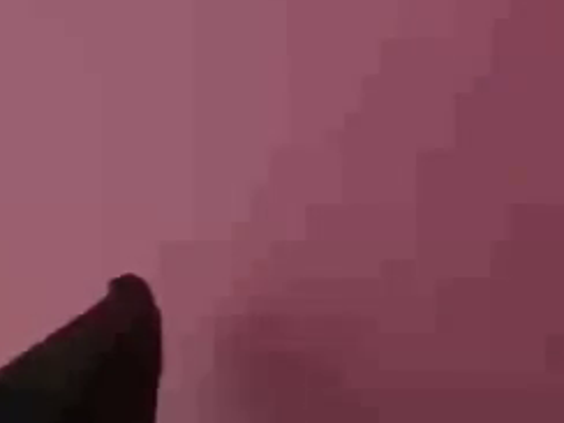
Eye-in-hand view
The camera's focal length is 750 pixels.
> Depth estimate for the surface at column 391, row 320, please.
Approximately 10.0 cm
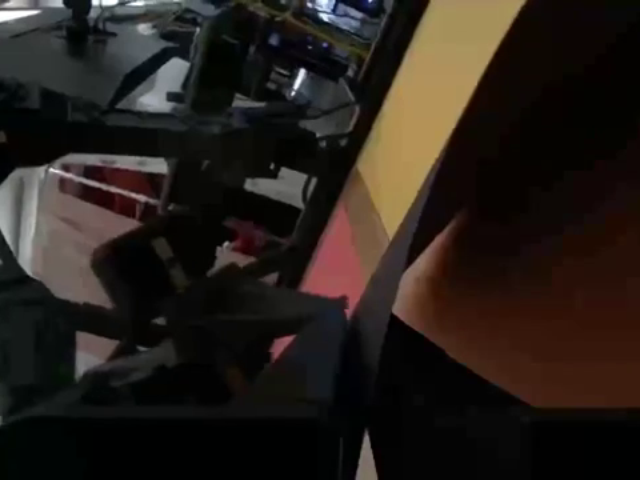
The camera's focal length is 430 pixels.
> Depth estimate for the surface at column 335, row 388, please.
Approximately 6.4 cm
